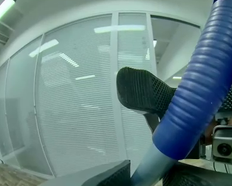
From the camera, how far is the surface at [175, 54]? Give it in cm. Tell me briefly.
The range from the camera to the surface at [175, 54] is 278.3 centimetres.
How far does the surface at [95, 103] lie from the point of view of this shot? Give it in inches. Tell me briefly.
From the lens, the surface at [95, 103] is about 43.5 inches away.
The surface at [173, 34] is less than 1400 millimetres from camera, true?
No.
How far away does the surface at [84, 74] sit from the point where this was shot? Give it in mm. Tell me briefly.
The distance between the lens and the surface at [84, 74] is 1185 millimetres.
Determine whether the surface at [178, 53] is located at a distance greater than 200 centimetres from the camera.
Yes.
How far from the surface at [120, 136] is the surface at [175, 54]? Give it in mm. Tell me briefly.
The Euclidean distance from the surface at [175, 54] to the surface at [120, 136] measures 3339 millimetres.
